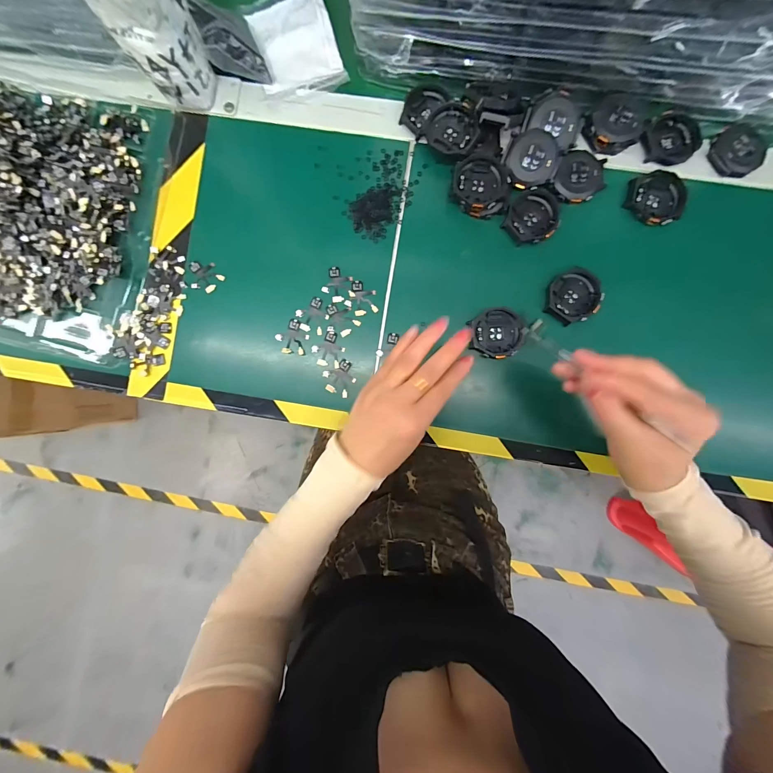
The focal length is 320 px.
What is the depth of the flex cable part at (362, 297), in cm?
32.6
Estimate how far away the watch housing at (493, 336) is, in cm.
31.7
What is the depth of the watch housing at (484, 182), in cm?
31.7
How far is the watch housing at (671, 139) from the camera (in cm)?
31.2
